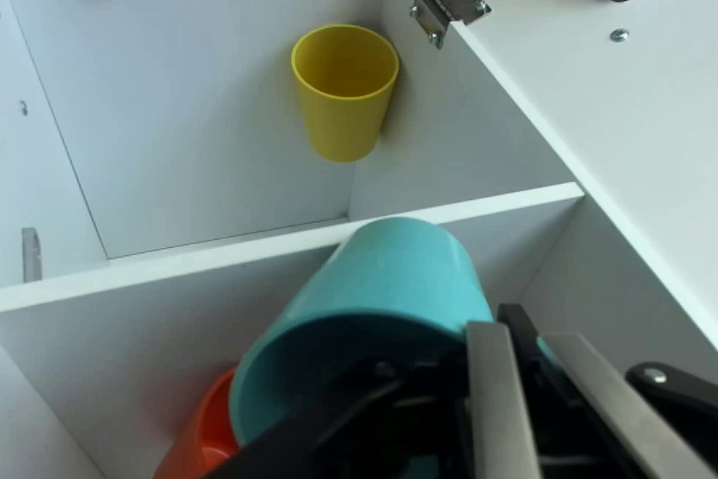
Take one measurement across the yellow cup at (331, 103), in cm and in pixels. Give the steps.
Actual size ≈ 10.1 cm
Edges: (316, 151), (357, 26)
Size in the image = √((357 − 316)² + (151 − 26)²) = 132 px
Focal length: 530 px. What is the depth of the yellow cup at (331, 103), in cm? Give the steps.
Depth = focal length × actual size ÷ size in the image = 530 × 10.1 ÷ 132 = 40.6 cm
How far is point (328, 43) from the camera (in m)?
0.407
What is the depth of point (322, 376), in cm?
19.0
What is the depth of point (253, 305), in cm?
21.8
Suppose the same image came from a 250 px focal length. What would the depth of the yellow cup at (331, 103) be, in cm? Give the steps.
Depth = focal length × actual size ÷ size in the image = 250 × 10.1 ÷ 132 = 19.1 cm
